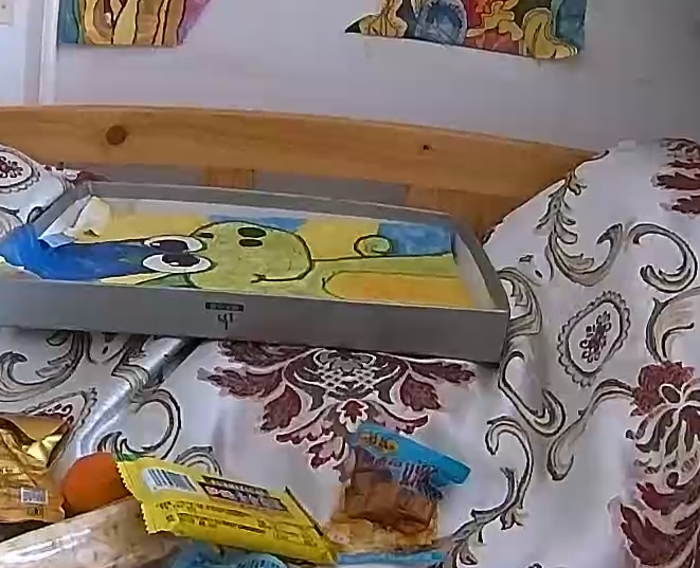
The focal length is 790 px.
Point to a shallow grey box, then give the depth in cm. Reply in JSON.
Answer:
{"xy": [241, 326], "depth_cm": 50.6}

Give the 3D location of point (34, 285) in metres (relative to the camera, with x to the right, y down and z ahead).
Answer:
(-0.207, -0.004, 0.495)

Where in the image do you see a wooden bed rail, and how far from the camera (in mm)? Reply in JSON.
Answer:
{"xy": [263, 131], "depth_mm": 728}

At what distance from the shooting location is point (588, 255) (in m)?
0.583

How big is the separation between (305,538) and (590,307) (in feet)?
0.917

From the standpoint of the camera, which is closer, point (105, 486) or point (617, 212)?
point (105, 486)

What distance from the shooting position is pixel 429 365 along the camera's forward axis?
50.2 cm

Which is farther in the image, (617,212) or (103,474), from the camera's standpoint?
(617,212)

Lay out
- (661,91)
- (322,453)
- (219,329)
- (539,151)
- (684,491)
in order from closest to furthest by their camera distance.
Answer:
1. (684,491)
2. (322,453)
3. (219,329)
4. (539,151)
5. (661,91)

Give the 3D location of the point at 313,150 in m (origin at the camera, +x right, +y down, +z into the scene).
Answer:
(-0.032, -0.125, 0.734)

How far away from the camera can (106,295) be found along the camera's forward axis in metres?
0.498

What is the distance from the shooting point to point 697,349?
43.3 centimetres

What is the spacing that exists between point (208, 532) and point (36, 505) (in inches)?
3.68

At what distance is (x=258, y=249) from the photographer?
681mm

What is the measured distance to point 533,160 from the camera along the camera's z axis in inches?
29.03

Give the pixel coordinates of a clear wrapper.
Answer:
(389, 495)

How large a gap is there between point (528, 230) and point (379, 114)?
23.3cm

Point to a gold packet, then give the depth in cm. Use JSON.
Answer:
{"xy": [3, 466], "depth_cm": 37.7}

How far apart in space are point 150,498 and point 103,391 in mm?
132

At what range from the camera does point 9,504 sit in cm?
35.3

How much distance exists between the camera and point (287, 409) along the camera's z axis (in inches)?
18.22

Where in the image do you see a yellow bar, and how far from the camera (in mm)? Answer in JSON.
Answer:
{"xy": [225, 510], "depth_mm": 356}

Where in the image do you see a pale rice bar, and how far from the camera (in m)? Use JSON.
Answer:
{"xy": [40, 562], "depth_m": 0.308}
